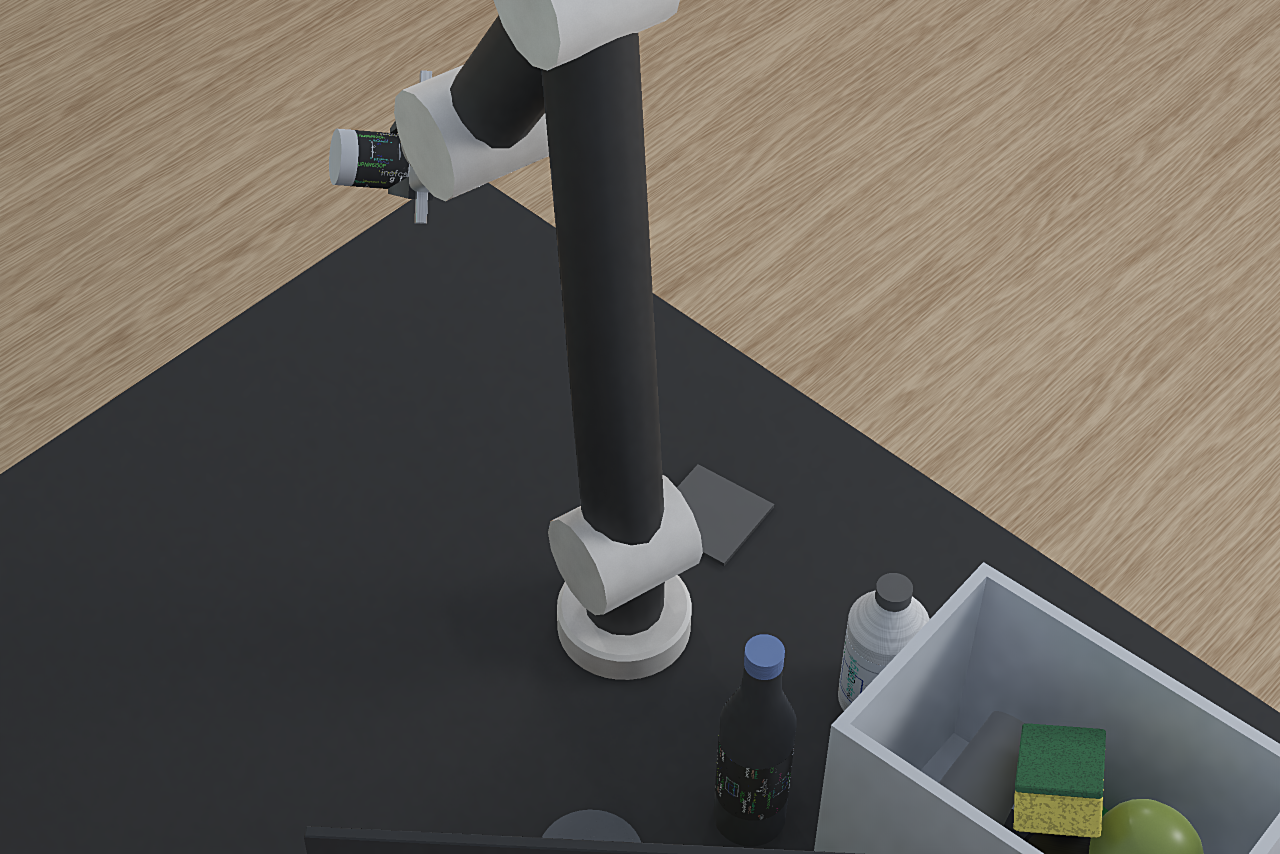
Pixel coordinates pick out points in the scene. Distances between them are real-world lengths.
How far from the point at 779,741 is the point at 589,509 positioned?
0.25 meters

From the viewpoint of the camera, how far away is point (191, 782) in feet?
6.11

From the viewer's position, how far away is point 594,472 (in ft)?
5.86

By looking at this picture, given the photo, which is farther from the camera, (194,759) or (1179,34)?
(1179,34)

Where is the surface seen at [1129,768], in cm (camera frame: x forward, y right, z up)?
(176.4, 38.7, -27.0)

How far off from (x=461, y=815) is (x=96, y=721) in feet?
1.07

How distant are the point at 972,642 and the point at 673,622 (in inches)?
10.76

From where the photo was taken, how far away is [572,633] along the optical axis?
1.93m

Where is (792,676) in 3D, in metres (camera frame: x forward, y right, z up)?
(1.942, 0.133, -0.217)

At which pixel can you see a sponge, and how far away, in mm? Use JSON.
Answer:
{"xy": [1060, 780], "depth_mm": 1625}

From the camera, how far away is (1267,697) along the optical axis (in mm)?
2705

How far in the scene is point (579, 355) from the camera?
5.593 feet

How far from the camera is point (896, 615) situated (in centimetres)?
181.9

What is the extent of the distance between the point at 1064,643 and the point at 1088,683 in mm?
39

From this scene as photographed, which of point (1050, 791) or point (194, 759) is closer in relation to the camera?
point (1050, 791)

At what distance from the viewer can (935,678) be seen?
5.805 ft

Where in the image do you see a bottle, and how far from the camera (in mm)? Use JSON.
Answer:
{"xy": [755, 749], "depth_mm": 1724}

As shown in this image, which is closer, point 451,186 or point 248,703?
point 451,186

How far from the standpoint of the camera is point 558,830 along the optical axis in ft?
6.01
